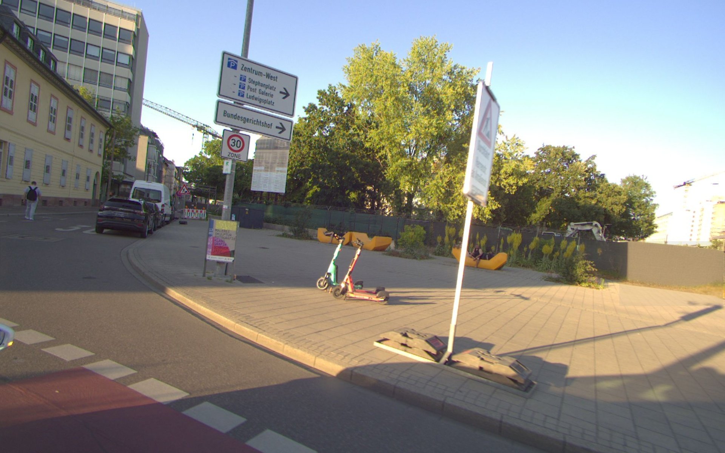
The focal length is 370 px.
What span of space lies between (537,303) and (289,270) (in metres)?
7.21

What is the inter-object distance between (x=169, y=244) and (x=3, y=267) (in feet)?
22.5

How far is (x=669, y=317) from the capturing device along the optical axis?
1125 cm

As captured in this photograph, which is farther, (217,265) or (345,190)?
(345,190)

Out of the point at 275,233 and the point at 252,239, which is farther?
the point at 275,233

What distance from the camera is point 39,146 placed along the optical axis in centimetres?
2570

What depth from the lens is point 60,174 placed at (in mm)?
29942

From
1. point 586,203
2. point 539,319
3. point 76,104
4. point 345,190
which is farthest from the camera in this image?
point 586,203

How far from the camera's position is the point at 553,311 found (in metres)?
9.68

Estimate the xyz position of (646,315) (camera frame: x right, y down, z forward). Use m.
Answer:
(8.63, 2.30, 11.38)

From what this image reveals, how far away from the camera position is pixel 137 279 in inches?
287

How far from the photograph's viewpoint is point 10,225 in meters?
13.1

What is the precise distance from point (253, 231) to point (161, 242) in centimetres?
1509

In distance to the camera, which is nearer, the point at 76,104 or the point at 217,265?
the point at 217,265

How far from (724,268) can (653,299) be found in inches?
386

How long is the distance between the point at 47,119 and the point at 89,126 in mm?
10456

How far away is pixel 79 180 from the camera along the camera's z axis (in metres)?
34.6

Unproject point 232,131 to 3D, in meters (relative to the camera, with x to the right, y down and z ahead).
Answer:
(-2.88, -2.21, 8.16)

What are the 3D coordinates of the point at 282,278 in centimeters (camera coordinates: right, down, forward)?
(-201, 99, 919)

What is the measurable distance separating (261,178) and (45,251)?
32051 mm

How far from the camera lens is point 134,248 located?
37.0 ft

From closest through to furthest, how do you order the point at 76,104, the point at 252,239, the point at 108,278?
the point at 108,278 → the point at 252,239 → the point at 76,104

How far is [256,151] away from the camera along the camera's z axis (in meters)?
40.7
